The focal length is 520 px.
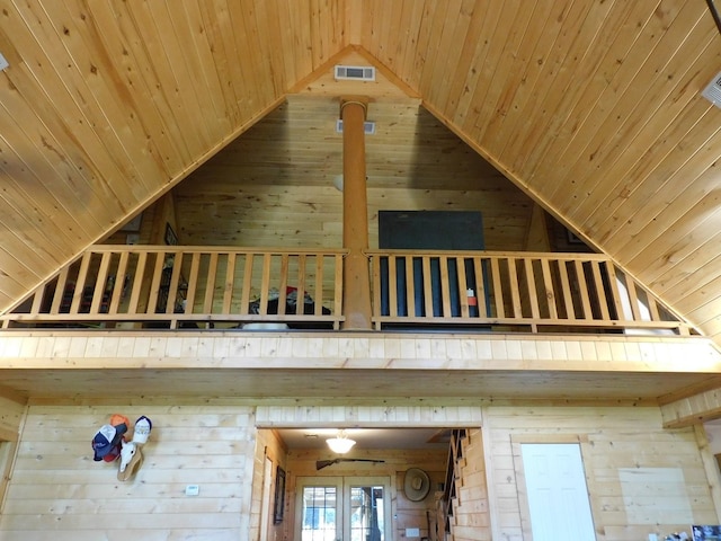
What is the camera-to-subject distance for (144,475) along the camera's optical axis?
436 cm

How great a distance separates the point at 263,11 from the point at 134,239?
317 centimetres

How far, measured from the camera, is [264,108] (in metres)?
5.16

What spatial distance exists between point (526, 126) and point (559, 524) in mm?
3306

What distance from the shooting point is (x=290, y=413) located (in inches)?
182

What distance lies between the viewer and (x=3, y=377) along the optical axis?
3945 millimetres

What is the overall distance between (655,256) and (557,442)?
1.82m

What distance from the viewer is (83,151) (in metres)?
3.48

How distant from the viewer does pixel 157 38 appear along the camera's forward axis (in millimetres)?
3449

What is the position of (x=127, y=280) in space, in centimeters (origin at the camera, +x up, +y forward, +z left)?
(-11, 611, 272)

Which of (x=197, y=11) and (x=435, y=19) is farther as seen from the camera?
(x=435, y=19)

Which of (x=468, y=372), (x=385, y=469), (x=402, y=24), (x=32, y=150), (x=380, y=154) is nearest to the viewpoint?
(x=32, y=150)

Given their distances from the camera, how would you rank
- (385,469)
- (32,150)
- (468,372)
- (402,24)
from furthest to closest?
(385,469)
(402,24)
(468,372)
(32,150)

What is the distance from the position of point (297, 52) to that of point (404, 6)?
1087 millimetres

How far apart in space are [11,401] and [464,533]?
4327 mm

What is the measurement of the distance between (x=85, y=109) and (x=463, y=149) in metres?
4.29

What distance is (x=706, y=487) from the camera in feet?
15.1

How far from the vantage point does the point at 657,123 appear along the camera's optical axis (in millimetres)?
3279

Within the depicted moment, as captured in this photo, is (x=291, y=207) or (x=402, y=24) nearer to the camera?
(x=402, y=24)

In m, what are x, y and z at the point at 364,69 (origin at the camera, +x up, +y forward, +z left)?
(2.13, 5.55, -0.04)

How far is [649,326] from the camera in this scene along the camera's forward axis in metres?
4.09

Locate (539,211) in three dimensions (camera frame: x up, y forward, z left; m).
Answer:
(0.75, 6.61, -2.26)

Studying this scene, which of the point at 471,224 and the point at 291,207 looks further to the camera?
the point at 291,207
